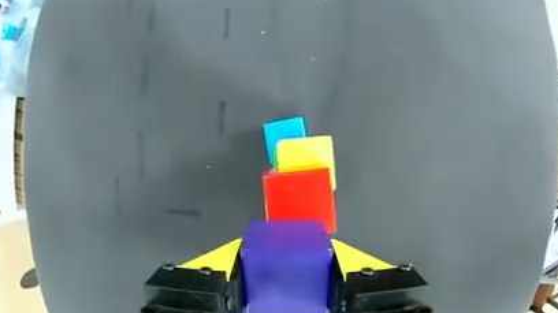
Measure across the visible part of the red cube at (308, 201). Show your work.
Real span ≈ 3.1 cm
Opposite edges: (265, 204), (333, 200)
Span in pixels = sqrt((333 - 265)^2 + (204 - 200)^2) = 68 px
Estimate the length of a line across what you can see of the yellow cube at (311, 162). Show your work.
Real span ≈ 3.2 cm
Opposite edges: (275, 162), (334, 162)
Span in pixels = 334 - 275 = 59 px
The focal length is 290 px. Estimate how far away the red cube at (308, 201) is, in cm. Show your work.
Depth = focal length * real span / span in pixels = 290 * 3.1 / 68 = 13.2 cm
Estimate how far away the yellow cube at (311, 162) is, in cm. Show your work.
Depth = focal length * real span / span in pixels = 290 * 3.2 / 59 = 15.7 cm
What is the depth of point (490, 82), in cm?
23.3
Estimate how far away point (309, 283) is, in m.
0.09
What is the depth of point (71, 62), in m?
0.27
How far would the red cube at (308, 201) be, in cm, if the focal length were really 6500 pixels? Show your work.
Depth = focal length * real span / span in pixels = 6500 * 3.1 / 68 = 296.3 cm
